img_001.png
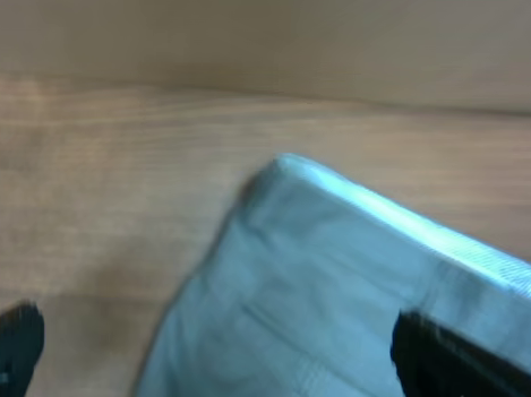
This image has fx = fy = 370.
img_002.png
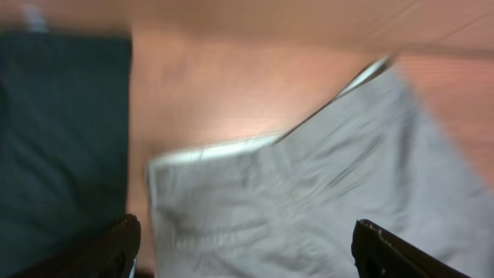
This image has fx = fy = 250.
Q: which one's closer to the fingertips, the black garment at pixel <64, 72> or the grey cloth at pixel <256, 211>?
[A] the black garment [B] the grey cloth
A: B
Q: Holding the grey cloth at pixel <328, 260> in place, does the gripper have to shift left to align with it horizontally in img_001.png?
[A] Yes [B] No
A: B
